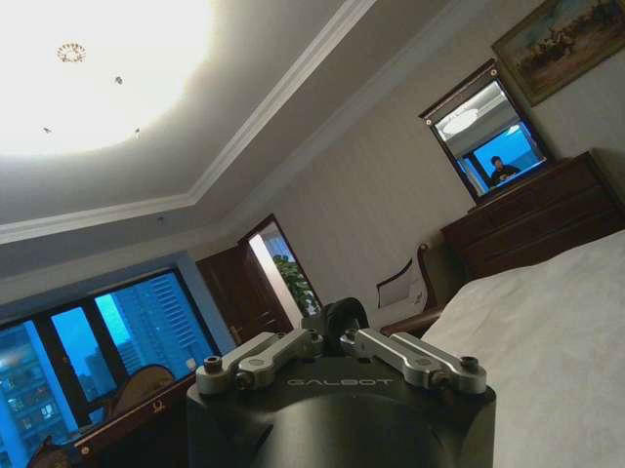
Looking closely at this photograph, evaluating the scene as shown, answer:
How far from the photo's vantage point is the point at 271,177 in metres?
4.81

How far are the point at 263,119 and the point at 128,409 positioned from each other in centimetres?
260.1

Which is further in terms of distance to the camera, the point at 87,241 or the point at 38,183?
the point at 87,241

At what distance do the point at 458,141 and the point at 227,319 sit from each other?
136.24 inches

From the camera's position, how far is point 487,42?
3053 millimetres

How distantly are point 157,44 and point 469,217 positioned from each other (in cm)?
248.0

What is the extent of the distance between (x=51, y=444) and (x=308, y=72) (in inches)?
161.02

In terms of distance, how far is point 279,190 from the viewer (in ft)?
15.91

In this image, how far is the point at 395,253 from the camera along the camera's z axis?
4023 millimetres

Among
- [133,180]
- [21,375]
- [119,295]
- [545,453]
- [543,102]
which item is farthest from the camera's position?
[119,295]

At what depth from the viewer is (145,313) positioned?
17.089 feet

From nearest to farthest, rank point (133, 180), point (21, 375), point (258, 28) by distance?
point (258, 28) → point (133, 180) → point (21, 375)

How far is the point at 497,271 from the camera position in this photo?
2.96 meters

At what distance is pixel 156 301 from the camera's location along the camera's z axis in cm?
535.6

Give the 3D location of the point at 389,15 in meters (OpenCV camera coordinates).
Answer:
(0.605, -1.666, 2.840)

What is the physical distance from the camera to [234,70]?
273.8cm

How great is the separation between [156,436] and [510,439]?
3029mm

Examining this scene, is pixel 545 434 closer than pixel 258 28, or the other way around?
pixel 545 434

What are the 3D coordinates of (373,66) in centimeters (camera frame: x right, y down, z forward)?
(60.0, -157.0, 350.2)

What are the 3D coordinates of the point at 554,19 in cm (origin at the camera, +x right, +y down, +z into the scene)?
(179.1, -158.5, 276.1)

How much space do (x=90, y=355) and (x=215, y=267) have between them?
1.83 meters

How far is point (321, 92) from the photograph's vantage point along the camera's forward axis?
3.44m

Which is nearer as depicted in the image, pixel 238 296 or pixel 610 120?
pixel 610 120
